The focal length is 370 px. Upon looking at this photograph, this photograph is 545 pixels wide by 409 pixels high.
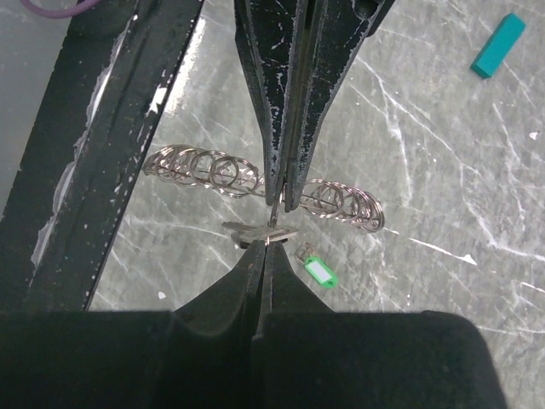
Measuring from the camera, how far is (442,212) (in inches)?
18.15

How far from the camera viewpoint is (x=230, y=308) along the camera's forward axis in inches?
3.19

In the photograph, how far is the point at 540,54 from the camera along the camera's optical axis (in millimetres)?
451

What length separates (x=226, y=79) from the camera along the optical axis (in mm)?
422

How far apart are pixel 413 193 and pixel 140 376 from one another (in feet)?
1.524

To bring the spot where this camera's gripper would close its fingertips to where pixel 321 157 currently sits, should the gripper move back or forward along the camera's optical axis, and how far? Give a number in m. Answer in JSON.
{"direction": "forward", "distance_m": 0.291}

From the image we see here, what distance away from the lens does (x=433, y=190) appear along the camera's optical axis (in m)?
0.457

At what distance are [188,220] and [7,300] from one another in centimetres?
22.2

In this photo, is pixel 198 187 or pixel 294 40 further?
pixel 198 187

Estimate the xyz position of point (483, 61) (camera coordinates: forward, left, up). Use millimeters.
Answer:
(433, -253, 171)

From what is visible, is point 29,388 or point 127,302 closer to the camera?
point 29,388

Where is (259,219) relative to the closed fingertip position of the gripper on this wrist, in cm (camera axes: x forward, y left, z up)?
(29.2, 1.3, 0.0)

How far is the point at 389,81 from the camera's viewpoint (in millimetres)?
438

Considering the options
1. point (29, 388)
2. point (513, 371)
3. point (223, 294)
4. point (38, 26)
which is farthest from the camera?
point (513, 371)

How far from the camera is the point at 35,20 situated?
0.394 metres

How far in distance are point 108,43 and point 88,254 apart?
236mm

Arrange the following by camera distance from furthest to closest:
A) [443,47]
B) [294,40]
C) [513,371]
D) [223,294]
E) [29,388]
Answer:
[513,371] → [443,47] → [294,40] → [223,294] → [29,388]

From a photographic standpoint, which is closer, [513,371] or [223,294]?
[223,294]

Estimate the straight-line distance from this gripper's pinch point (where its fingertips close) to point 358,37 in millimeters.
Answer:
84

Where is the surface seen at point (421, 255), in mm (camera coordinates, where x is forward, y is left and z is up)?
(464, -190, -64)

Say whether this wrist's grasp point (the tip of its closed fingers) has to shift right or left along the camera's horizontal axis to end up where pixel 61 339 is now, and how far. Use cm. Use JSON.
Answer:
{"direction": "left", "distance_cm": 1.6}

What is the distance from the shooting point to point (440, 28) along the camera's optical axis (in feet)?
1.432

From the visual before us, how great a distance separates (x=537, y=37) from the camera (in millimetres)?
448

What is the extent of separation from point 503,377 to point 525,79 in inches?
15.57

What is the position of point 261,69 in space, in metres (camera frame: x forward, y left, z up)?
(0.117, 0.004, 0.043)

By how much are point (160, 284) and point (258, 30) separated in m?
0.383

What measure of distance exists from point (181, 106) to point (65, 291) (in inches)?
9.87
